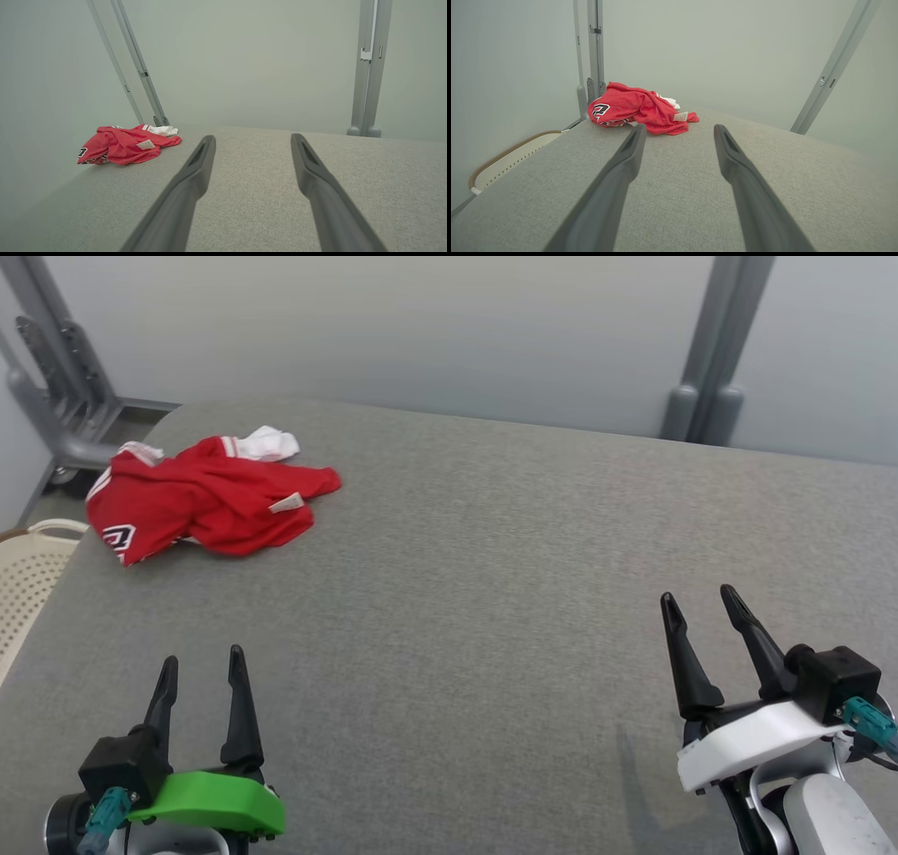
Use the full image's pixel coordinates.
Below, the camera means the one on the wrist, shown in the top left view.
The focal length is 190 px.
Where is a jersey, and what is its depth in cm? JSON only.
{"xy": [119, 146], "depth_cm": 42.4}
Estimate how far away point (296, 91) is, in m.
0.71
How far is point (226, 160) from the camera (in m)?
0.38
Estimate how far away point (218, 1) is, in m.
0.68
